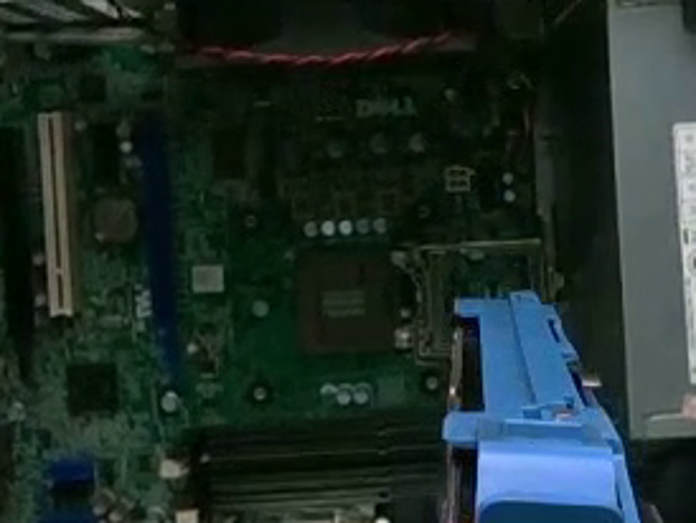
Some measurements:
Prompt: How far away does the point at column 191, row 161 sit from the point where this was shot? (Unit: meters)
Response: approximately 0.440 meters

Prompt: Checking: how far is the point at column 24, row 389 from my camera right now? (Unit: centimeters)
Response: approximately 45.6 centimeters

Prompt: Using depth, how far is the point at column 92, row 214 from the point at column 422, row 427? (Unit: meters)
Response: approximately 0.168 meters

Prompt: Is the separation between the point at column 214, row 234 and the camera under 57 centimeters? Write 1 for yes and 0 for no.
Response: 1

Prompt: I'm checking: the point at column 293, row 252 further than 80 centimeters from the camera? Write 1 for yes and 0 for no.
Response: 0

